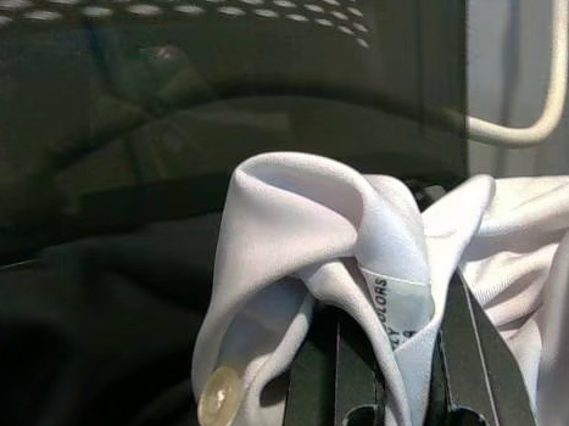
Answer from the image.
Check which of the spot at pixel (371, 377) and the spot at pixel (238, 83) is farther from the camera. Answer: spot at pixel (238, 83)
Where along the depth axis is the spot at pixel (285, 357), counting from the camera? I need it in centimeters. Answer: 8.0
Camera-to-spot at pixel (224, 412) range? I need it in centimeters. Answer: 8.7
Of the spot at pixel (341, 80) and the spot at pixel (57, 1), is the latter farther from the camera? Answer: Nope
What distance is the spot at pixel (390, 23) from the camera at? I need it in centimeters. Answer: 33.9
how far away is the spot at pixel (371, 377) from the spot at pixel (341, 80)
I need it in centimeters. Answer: 29.8
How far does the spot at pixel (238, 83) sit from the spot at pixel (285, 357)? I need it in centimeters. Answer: 26.2
